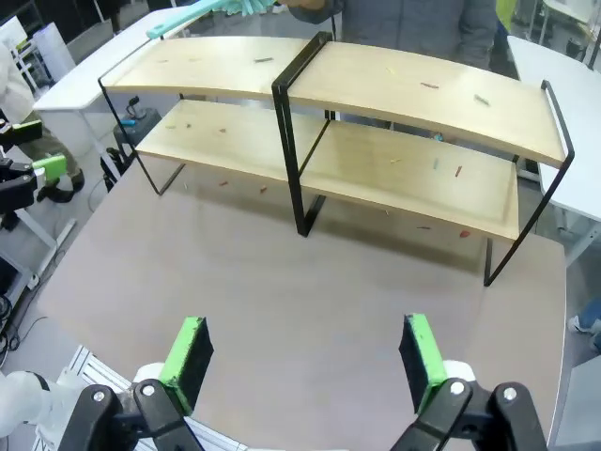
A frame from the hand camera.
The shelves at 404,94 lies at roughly 42 cm from the camera.
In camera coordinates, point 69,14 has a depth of 355 cm.
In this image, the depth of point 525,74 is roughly 103 cm.
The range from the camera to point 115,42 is 163 cm.
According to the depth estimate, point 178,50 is 59 cm from the camera.
